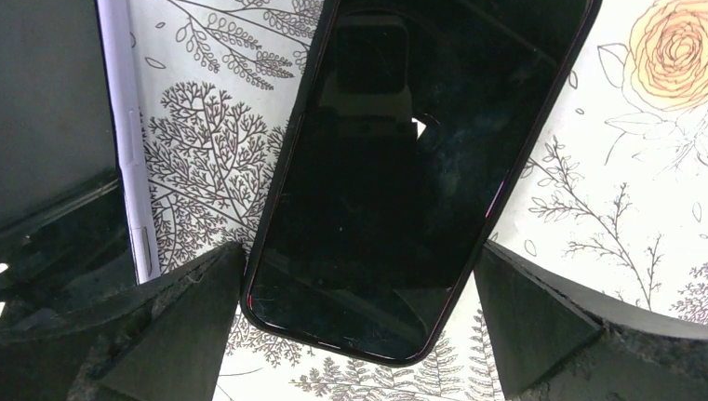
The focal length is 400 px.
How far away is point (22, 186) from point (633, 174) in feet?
0.683

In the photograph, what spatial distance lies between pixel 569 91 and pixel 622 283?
8.1 centimetres

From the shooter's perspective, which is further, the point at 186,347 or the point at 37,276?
the point at 37,276

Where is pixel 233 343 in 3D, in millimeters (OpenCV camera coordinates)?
(-49, 59, 165)

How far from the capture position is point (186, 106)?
13.4cm

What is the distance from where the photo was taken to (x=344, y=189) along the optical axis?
5.35 inches

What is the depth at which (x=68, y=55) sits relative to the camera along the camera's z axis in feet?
0.387

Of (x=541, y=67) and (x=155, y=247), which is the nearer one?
(x=541, y=67)

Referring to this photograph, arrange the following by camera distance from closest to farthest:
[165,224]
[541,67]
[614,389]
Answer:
[614,389]
[541,67]
[165,224]

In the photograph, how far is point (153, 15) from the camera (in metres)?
0.125

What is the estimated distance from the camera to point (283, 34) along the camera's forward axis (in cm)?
12.7

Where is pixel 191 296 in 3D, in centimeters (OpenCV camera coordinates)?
(-4.2, 2.5, 10.5)

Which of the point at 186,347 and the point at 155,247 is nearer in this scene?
the point at 186,347

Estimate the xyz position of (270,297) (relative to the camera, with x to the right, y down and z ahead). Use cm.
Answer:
(-3.1, 3.6, 14.9)

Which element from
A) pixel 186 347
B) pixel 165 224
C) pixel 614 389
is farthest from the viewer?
pixel 165 224

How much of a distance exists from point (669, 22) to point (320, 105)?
0.374ft

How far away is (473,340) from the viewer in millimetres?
165

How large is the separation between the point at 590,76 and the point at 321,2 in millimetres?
91

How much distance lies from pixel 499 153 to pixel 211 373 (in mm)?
113

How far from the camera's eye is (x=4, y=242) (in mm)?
137

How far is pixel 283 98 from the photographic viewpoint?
0.133 m

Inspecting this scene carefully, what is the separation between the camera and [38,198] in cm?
13.2
